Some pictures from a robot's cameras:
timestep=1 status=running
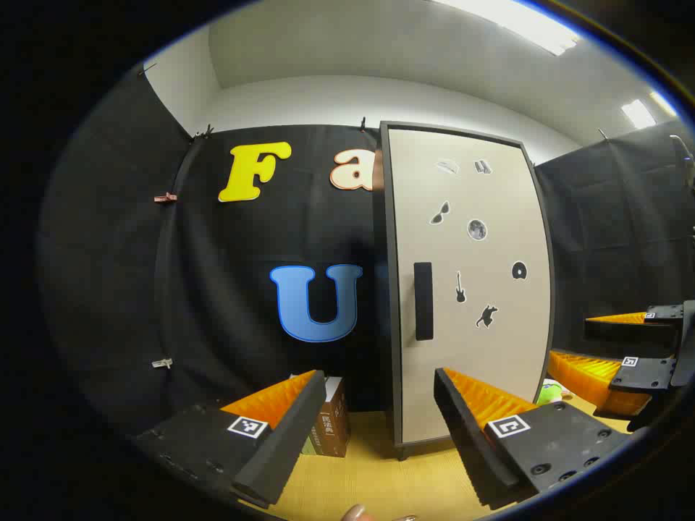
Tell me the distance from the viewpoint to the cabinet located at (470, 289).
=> Roughly 0.415 metres.
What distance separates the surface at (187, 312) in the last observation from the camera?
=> It's 0.685 metres away.
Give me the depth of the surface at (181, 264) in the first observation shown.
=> 0.696 metres from the camera.
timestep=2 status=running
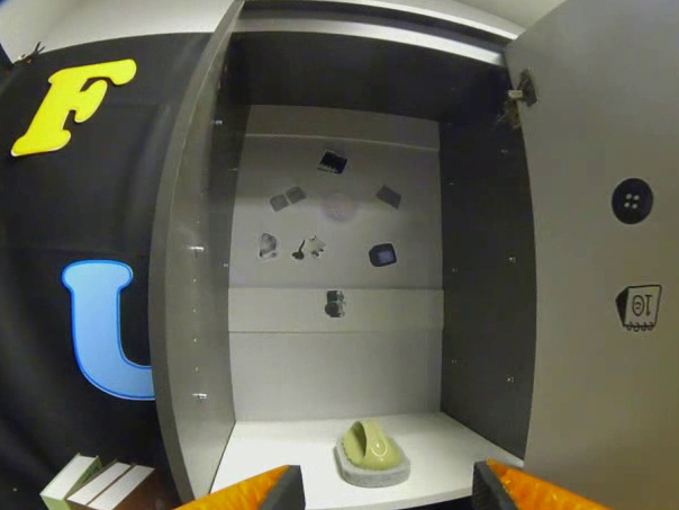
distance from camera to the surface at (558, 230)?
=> 0.310 metres, roughly.
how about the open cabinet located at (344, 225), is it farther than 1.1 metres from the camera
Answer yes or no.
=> no
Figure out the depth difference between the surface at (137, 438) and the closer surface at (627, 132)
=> It's 0.363 metres deeper.
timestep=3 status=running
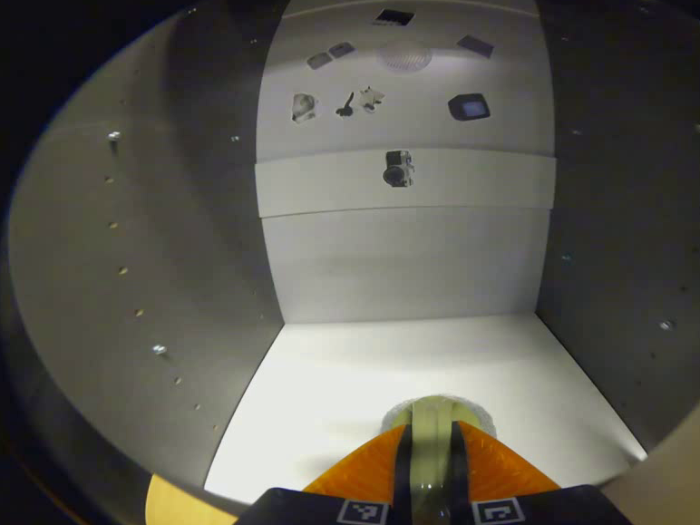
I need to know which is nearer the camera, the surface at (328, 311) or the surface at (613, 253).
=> the surface at (613, 253)
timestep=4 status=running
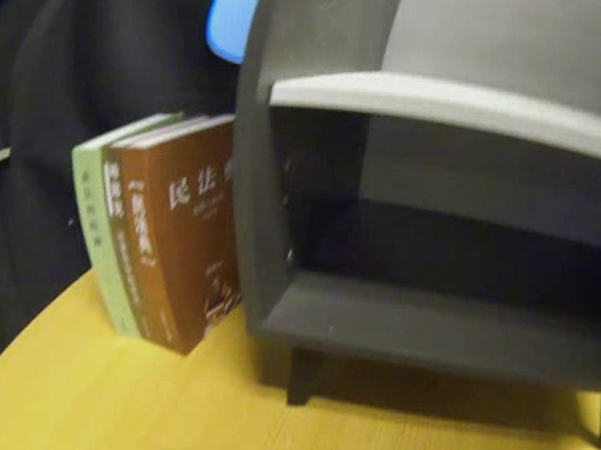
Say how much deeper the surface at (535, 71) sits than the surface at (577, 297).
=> The gap is 0.098 metres.
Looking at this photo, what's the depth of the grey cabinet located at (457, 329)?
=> Approximately 0.313 metres.
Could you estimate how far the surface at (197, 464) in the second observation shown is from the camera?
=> The depth is 0.267 metres.
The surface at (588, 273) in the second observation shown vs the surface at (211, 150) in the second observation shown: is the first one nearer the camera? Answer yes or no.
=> yes
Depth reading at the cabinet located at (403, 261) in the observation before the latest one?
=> It's about 0.350 metres away.
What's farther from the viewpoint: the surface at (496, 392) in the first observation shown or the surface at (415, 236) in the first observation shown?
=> The surface at (415, 236) in the first observation shown lies farther out.
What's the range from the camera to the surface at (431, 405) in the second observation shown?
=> Its depth is about 0.568 metres.
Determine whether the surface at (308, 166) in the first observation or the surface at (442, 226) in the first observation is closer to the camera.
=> That's the surface at (442, 226) in the first observation.
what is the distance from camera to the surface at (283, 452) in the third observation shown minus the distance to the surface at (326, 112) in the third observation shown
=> Approximately -0.125 metres.
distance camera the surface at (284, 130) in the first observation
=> About 0.872 metres from the camera.
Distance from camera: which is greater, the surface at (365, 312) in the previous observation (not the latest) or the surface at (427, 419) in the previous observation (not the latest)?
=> The surface at (365, 312) in the previous observation (not the latest) is the more distant one.
